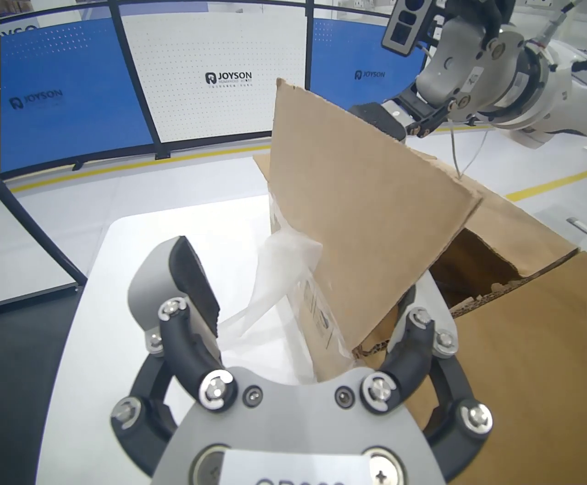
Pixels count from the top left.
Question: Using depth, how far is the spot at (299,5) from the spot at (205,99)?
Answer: 1.12m

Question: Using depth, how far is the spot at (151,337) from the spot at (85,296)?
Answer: 0.40m

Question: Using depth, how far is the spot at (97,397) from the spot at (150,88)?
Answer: 2.28m

